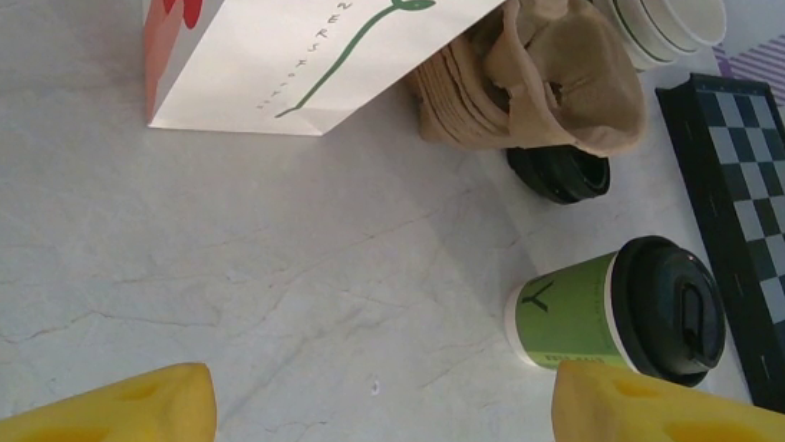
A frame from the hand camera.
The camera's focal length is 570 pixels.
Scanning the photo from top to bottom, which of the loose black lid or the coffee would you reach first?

the loose black lid

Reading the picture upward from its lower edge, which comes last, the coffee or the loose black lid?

the loose black lid

